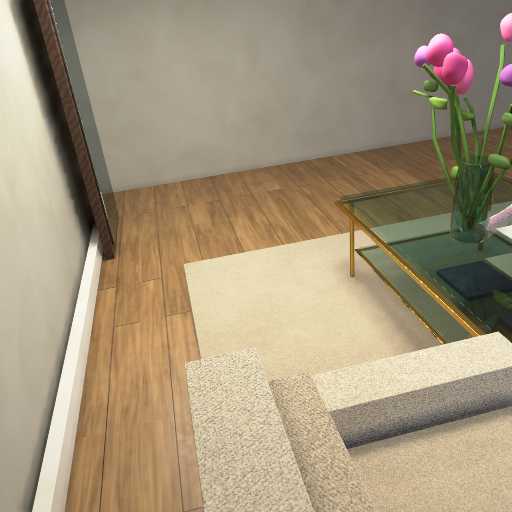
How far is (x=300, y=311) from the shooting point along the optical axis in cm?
252.9

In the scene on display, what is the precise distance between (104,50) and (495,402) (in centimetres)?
401.9

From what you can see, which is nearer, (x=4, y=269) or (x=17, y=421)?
(x=17, y=421)

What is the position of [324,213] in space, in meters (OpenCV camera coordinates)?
(0.525, -0.326, 3.678)

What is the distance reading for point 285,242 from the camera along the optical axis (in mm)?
3306

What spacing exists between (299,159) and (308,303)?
2.637 metres

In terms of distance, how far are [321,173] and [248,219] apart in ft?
3.762

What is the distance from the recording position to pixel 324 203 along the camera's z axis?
385.4 centimetres

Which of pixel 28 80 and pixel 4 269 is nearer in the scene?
pixel 4 269

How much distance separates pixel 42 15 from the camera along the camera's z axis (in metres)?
2.638

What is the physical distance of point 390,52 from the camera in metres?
4.631

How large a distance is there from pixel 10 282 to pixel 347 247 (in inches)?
78.67

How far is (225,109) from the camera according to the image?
4.531m

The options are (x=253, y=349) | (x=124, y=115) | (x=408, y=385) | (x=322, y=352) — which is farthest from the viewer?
(x=124, y=115)

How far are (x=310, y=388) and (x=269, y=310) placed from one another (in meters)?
1.576

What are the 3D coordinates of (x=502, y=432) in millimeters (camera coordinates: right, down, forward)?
(625, 447, 1217)

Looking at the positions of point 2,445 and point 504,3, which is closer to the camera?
point 2,445

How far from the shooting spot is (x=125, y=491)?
5.564ft

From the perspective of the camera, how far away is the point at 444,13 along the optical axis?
4.580 meters

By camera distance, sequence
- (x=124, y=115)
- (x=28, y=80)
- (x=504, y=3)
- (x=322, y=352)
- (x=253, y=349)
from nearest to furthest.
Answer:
(x=253, y=349) → (x=322, y=352) → (x=28, y=80) → (x=124, y=115) → (x=504, y=3)

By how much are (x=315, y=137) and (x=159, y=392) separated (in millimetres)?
3419

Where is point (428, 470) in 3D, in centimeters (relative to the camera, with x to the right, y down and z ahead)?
(41.1, 51.1, 114.4)

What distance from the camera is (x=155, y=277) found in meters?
3.055
